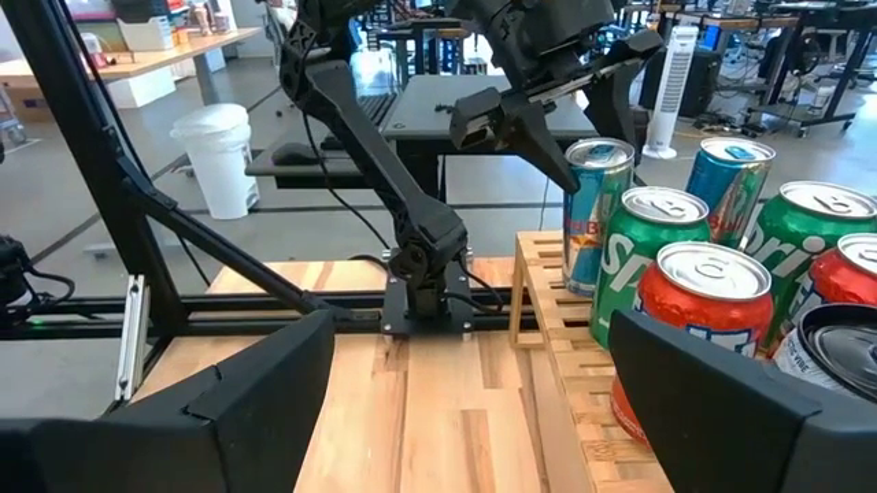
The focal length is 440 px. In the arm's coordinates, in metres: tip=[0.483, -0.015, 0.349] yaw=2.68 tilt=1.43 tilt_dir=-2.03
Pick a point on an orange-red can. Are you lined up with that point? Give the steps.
Orange-red can: pixel (705, 285)
Spot straight below the gripper: below the image
Error right in the image ≈ 0.125 m
Error up in the image ≈ 0.097 m
Image right, in the arm's axes = (cos(yaw), sin(yaw)) = (cos(2.68), sin(2.68)) = (-0.895, 0.445)
Image up, in the arm's axes = (-sin(yaw), cos(yaw)) = (-0.445, -0.895)
Move = error right × image right + error up × image up = 0.125 × (-0.895, 0.445) + 0.097 × (-0.445, -0.895) = (-0.155, -0.031) m
New position = tip + move = (0.483, -0.015) + (-0.155, -0.031) = (0.328, -0.046) m
Distance to move = √((-0.155)² + (-0.031)²) = 0.158 m
Lined up (within 0.02 m)? 0.158 ≥ 0.02, so no
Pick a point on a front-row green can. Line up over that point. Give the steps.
Front-row green can: pixel (659, 218)
Spot straight below the gripper: below the image
Error right in the image ≈ 0.132 m
Error up in the image ≈ 0.166 m
Image right, in the arm's axes = (cos(yaw), sin(yaw)) = (cos(2.68), sin(2.68)) = (-0.895, 0.445)
Image up, in the arm's axes = (-sin(yaw), cos(yaw)) = (-0.445, -0.895)
Move = error right × image right + error up × image up = 0.132 × (-0.895, 0.445) + 0.166 × (-0.445, -0.895) = (-0.192, -0.090) m
New position = tip + move = (0.483, -0.015) + (-0.192, -0.090) = (0.291, -0.105) m
Distance to move = √((-0.192)² + (-0.090)²) = 0.212 m
Already lined up (within 0.02 m)? 0.212 ≥ 0.02, so no
